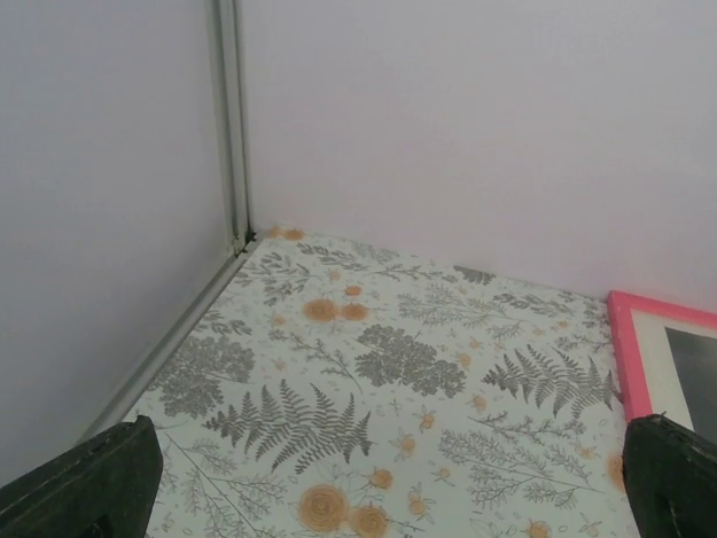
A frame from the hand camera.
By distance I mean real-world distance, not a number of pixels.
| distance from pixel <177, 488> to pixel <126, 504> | 38 cm |
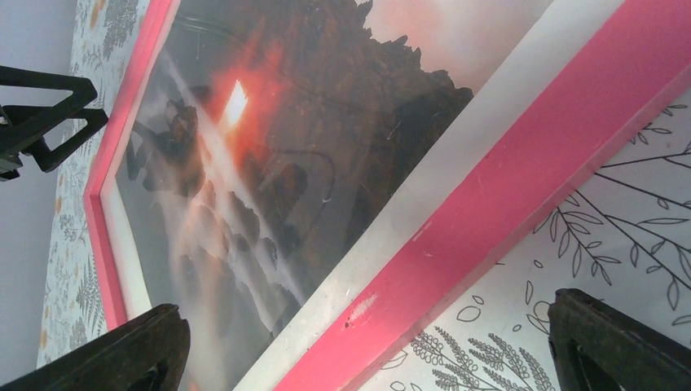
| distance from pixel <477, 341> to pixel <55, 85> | 33 cm |
